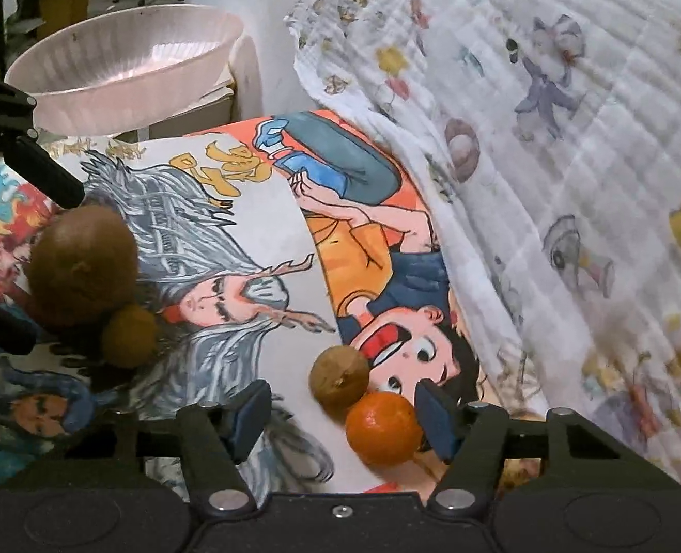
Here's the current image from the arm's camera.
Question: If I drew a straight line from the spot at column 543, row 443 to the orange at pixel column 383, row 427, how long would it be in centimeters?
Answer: 8.9

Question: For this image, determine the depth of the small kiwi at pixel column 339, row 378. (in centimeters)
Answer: 16.5

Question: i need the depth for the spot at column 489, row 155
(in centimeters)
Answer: 20.8

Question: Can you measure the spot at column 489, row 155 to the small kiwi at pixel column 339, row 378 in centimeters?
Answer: 15.2

